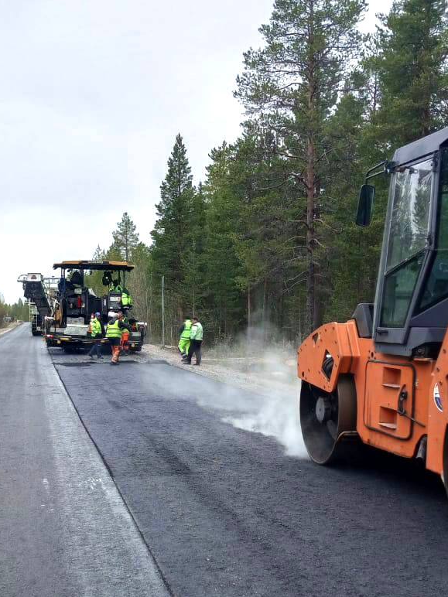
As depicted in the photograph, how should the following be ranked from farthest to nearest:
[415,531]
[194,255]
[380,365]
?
[194,255] > [380,365] > [415,531]

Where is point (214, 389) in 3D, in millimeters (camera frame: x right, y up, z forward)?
(-200, -1960, 16036)

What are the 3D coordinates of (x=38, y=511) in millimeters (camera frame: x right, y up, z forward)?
(-1477, -1694, 5815)

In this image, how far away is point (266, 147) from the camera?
25374mm

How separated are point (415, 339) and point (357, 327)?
145cm

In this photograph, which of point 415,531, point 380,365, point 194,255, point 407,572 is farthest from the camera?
point 194,255

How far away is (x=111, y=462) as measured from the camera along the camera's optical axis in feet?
25.6

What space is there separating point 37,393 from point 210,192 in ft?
139

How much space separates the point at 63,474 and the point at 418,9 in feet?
77.6

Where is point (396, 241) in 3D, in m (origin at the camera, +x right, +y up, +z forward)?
(1.49, 0.48, 6.58)

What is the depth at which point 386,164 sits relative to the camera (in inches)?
261

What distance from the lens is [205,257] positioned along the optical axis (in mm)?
46519

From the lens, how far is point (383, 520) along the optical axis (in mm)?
5613

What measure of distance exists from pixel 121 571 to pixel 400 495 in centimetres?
292

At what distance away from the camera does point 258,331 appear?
150 feet

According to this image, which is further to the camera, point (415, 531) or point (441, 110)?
point (441, 110)

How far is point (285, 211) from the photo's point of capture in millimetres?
25635

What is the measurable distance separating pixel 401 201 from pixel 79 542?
3.85 metres

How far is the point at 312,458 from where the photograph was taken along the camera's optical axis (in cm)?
792

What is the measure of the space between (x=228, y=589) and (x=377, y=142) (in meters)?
24.7

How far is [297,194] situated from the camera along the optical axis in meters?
26.9
